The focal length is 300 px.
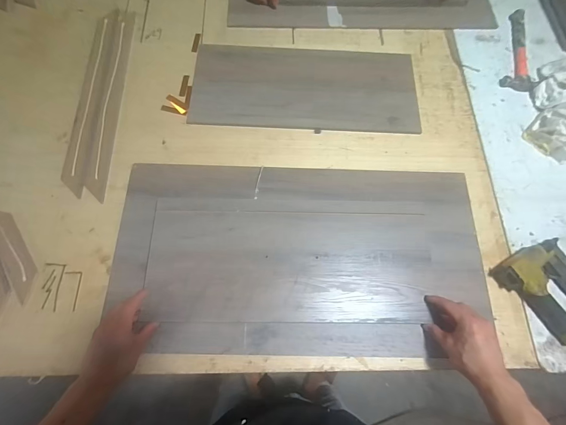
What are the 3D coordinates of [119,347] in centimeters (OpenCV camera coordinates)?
(-24.4, 20.1, 44.8)

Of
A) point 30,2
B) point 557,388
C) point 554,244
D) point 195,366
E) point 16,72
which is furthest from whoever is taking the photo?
point 557,388

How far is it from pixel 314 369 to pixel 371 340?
0.114m

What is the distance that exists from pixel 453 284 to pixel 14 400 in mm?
1706

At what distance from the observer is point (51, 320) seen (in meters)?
0.537

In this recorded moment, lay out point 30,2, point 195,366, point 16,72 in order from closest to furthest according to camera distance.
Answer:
point 195,366 → point 16,72 → point 30,2

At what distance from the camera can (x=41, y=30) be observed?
760 mm

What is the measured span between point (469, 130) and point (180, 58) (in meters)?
0.727

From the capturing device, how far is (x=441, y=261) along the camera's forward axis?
0.585 metres

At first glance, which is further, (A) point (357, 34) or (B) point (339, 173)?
(A) point (357, 34)

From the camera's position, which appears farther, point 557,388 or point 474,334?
point 557,388

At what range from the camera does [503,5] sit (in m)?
0.856

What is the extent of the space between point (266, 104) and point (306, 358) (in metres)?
0.558

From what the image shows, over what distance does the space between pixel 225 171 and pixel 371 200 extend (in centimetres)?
31.2

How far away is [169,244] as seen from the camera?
57.2 cm

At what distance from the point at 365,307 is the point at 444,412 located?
103.7cm

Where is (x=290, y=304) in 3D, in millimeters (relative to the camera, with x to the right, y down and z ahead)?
(13, 164, 536)

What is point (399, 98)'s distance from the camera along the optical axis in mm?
728

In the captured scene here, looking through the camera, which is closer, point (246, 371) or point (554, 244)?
point (246, 371)

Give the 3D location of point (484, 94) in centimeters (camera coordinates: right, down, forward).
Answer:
(50.6, -29.6, 75.4)

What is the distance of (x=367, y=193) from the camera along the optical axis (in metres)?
0.630

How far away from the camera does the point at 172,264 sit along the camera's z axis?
0.558 meters

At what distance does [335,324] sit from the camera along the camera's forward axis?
543 mm
